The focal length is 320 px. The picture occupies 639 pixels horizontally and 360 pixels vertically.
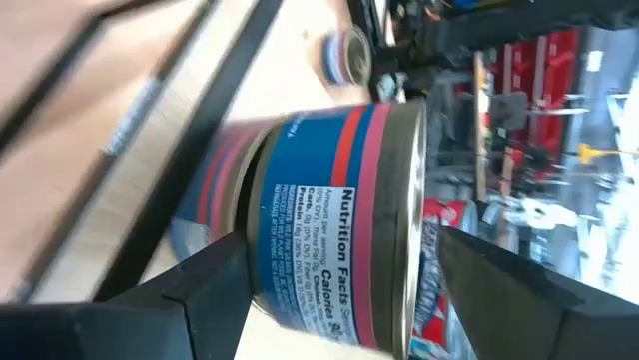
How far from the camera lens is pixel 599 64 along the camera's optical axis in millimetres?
3021

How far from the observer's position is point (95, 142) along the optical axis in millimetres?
229

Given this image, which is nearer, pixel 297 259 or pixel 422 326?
pixel 297 259

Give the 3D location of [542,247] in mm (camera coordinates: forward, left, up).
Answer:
(3354, -2320, -687)

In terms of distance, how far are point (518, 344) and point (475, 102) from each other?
360.9 cm

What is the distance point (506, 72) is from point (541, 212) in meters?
1.540

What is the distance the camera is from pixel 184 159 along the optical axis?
0.097 metres

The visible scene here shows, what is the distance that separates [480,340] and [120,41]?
0.940ft

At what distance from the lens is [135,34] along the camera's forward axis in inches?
9.73

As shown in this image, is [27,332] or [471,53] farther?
[471,53]

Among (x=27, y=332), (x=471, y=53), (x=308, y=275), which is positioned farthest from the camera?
(x=471, y=53)

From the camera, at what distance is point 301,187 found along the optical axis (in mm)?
94

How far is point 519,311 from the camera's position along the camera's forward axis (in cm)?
6.9

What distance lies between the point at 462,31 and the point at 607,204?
354.4 centimetres

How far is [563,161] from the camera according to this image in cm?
322.2

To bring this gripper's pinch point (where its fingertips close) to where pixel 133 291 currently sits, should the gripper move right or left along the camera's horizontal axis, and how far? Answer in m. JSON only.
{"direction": "left", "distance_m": 0.046}

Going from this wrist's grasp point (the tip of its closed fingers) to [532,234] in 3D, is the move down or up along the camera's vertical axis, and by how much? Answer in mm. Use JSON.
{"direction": "down", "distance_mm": 541}

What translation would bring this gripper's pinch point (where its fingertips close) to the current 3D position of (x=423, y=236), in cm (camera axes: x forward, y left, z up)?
(5.5, -4.2, -0.9)

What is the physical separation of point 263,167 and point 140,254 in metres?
0.043

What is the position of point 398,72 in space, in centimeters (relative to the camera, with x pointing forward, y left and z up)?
(59.4, -14.3, 20.1)

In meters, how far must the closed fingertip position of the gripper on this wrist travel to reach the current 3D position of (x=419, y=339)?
0.098

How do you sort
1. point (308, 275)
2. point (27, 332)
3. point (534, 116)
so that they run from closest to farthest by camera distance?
point (27, 332)
point (308, 275)
point (534, 116)

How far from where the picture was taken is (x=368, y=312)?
88 mm

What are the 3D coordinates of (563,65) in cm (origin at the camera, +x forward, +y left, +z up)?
(320.6, -243.2, 116.7)

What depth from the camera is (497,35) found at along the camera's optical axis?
473 millimetres

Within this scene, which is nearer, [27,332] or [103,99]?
[27,332]
